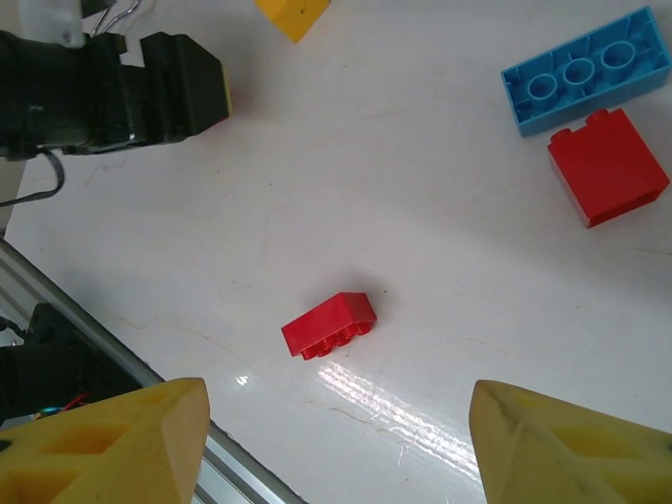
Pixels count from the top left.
sensor-to-long blue brick @ <585, 71> distance:
19.5 centimetres.
range the smaller red brick @ <329, 324> to point <107, 324>:
27.2 centimetres.
the smaller red brick @ <329, 324> depth from viewpoint:
23.6 centimetres.
camera range to point <202, 404>:
9.1 centimetres.
closer one (point <204, 435>, point <558, 428>):
Point <558, 428>.
measured depth of point <107, 324>:
39.7 centimetres.
camera range to point <221, 454>:
30.8 centimetres.
larger camera distance point <473, 363> or point <161, 198>:
Point <161, 198>.
